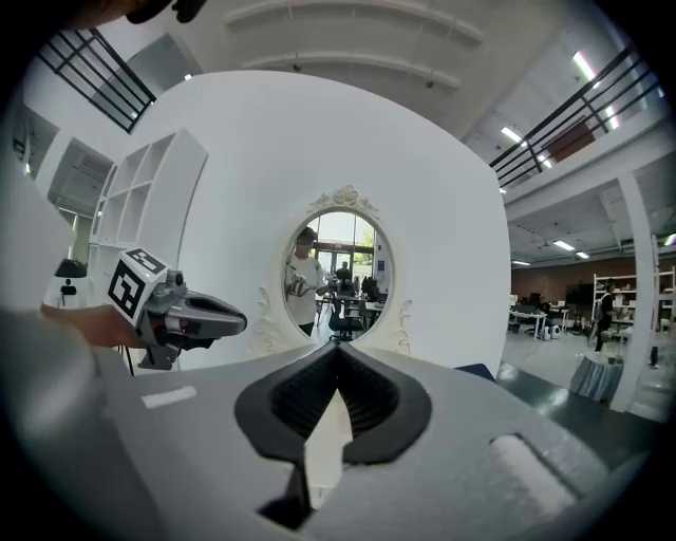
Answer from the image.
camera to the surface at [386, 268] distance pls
Looks like 66.1 centimeters.
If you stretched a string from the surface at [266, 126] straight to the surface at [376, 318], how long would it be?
Roughly 115.2 centimeters.
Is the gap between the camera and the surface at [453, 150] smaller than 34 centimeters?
No.
